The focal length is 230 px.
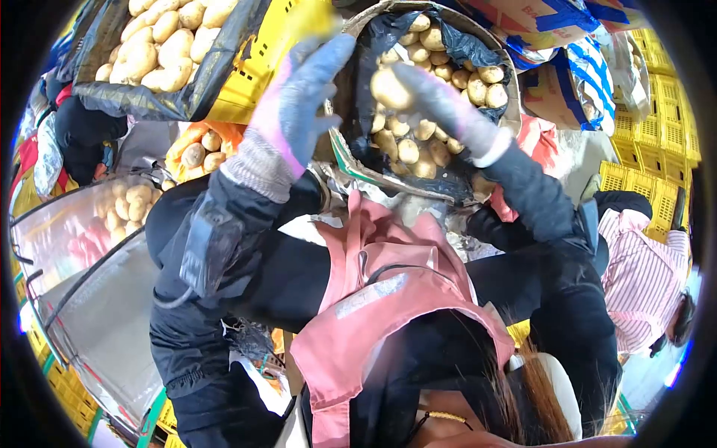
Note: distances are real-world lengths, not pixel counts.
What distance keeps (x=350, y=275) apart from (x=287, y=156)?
11.23 inches

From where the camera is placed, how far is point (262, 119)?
5.88 inches

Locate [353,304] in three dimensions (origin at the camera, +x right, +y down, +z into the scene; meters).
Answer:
(-0.007, 0.107, 0.278)

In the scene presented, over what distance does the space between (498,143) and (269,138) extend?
0.862ft

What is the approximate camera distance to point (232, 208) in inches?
6.20

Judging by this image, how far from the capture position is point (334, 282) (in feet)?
1.250

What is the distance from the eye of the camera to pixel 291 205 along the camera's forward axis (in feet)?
1.539

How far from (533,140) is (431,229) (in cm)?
37.8

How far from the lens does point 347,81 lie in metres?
0.520

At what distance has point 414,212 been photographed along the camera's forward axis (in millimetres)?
740

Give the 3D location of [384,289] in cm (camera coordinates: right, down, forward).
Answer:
(3.3, 8.9, 28.5)

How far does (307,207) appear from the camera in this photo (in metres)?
0.554

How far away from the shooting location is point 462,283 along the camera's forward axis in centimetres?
42.4

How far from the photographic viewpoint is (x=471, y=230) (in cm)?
66.4

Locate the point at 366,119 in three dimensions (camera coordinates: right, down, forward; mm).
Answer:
(16, -240, 513)
